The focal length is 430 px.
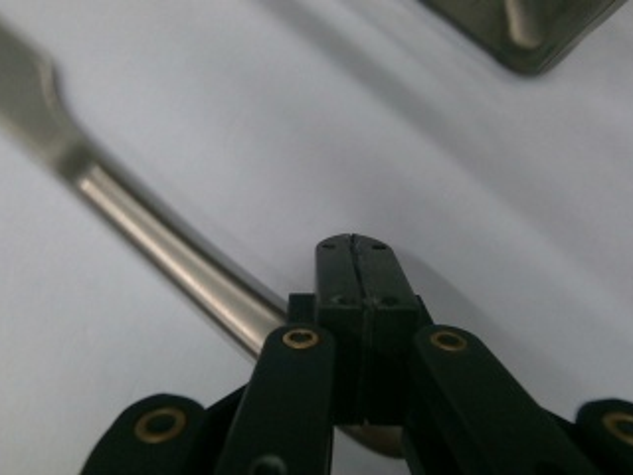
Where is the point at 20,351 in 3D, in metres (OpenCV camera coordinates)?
(-0.073, 0.028, 0.103)

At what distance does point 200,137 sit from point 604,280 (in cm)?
11.3

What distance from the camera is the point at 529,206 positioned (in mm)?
115

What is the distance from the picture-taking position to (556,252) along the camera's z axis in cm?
11.3

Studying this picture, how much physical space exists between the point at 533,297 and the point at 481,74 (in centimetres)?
6.3

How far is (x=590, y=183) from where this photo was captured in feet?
0.386

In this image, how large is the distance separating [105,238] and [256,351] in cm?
4.9

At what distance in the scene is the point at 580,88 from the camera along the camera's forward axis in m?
0.124

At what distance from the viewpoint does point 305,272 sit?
0.109 metres

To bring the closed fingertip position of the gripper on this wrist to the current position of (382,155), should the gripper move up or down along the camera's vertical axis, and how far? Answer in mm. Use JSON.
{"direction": "up", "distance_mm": 29}

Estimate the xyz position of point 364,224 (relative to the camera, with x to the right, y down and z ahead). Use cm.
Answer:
(1.3, -0.3, 11.3)

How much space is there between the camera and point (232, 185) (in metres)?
0.113

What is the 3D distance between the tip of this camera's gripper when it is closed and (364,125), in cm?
3.8

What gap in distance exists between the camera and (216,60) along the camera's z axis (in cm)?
11.9

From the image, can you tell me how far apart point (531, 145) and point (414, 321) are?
7.3 centimetres

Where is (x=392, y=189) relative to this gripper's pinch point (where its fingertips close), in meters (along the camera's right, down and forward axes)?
(0.014, -0.019, 0.002)

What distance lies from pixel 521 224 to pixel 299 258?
59 millimetres

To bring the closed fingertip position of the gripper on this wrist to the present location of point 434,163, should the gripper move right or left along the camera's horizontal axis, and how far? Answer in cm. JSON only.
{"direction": "right", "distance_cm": 2.5}

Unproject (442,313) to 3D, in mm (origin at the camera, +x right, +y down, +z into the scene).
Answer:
(32, 19, 110)

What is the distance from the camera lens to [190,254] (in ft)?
0.358

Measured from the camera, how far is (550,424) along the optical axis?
53mm
